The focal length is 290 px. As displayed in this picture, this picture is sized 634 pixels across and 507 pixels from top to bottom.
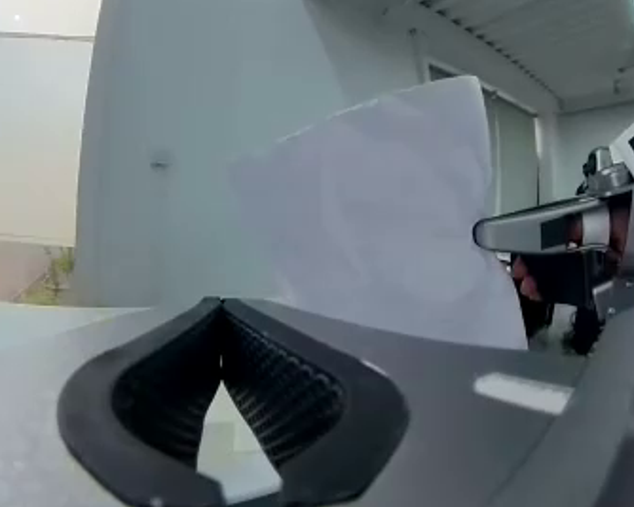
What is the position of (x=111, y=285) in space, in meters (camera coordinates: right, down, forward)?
(-0.882, 0.200, 1.093)

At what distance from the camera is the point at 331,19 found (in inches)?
58.81

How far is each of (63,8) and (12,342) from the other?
1.82 m

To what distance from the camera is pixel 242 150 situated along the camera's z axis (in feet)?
4.33

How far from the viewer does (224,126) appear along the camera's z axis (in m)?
1.24

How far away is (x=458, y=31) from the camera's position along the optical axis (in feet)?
7.24

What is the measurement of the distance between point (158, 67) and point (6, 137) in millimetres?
965

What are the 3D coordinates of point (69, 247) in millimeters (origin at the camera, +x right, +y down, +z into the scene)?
(-1273, 57, 1175)

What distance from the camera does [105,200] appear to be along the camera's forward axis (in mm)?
995

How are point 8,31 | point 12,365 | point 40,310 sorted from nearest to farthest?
point 12,365
point 40,310
point 8,31

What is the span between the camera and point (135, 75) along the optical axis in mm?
930

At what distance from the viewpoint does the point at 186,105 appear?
1107 millimetres

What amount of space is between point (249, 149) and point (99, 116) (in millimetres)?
747

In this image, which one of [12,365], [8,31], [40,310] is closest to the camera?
[12,365]

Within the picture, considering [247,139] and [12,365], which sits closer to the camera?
[12,365]

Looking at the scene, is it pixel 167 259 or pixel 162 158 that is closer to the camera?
pixel 162 158

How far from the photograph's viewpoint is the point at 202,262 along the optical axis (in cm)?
132.1

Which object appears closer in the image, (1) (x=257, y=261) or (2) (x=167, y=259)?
(2) (x=167, y=259)

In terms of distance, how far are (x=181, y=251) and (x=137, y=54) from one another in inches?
38.57

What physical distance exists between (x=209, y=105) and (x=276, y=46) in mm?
552

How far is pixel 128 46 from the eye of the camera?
2.852 feet

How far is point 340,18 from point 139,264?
1936 mm

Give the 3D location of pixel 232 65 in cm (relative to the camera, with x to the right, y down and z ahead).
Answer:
(-37.9, -93.5, 119.0)
